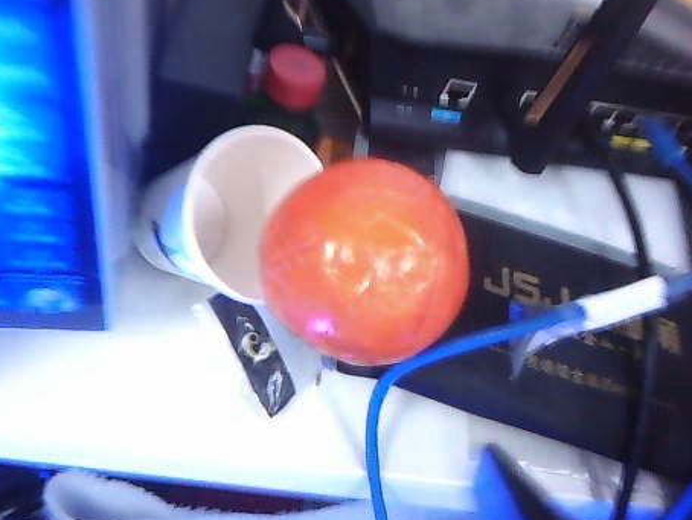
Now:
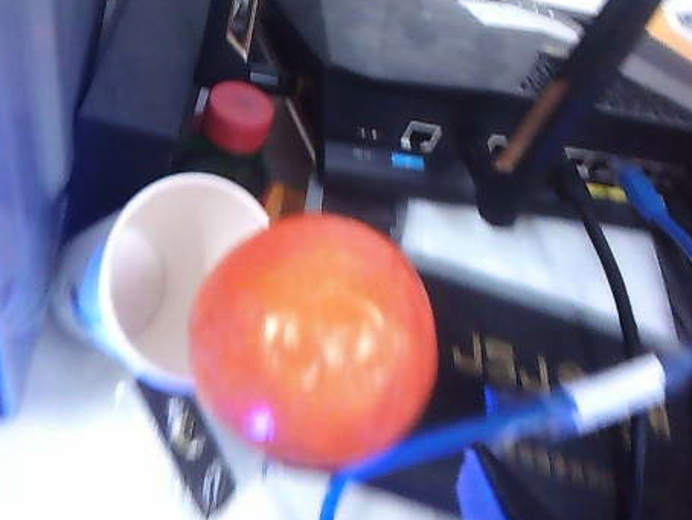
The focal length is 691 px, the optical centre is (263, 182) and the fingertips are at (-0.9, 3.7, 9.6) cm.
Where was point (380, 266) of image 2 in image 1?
[421, 201]
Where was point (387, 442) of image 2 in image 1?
[427, 343]
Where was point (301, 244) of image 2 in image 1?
[353, 183]
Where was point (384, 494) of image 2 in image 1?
[422, 401]
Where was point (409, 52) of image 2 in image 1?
[447, 17]
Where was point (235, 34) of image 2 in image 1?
[290, 3]
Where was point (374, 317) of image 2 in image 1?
[416, 242]
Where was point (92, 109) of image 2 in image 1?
[167, 70]
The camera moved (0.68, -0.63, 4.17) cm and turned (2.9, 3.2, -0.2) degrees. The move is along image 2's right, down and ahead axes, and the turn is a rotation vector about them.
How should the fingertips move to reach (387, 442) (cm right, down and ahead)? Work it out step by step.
In image 1: (427, 343)
Lens distortion: small
Corrected for the turn = (427, 343) rotated by (-2.9, -3.2, 0.2) degrees = (388, 379)
Disparity in y = 379 − 442 = -63 px
Pixels from centre = 379 − 182 = 197 px
Depth = (focal length × move down − pixels from centre × move ahead) ÷ disparity = (691 × (-0.63) − 197 × 4.17) ÷ (-63) = (-435.33 − 821.49) ÷ (-63) = -1256.82 ÷ (-63) = 19.9 cm
Right of the camera = (x − centre x) × depth ÷ focal length = (387 − 263) × 19.9 ÷ 691 = 3.6 cm
Down from the camera = (y − centre y) × depth ÷ focal length = (442 − 182) × 19.9 ÷ 691 = 7.5 cm
Offset = (right, down, depth) − fingertips = (3.6, 7.5, 19.9) − (-0.9, 3.7, 9.6) = (4.5, 3.8, 10.3) cm
Between the fingers? no
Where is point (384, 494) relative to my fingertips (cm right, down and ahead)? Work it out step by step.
In image 1: (422, 401)
Lens distortion: small
Corrected for the turn = (422, 401) rotated by (-2.9, -3.2, 0.2) degrees = (383, 438)
Disparity in y = 438 − 494 = -56 px
Pixels from centre = 438 − 182 = 256 px
Depth = (focal length × move down − pixels from centre × move ahead) ÷ disparity = (691 × (-0.63) − 256 × 4.17) ÷ (-56) = (-435.33 − 1067.52) ÷ (-56) = -1502.85 ÷ (-56) = 26.8 cm
Right of the camera = (x − centre x) × depth ÷ focal length = (384 − 263) × 26.8 ÷ 691 = 4.7 cm
Down from the camera = (y − centre y) × depth ÷ focal length = (494 − 182) × 26.8 ÷ 691 = 12.1 cm
Offset = (right, down, depth) − fingertips = (4.7, 12.1, 26.8) − (-0.9, 3.7, 9.6) = (5.6, 8.4, 17.2) cm
Between the fingers? no
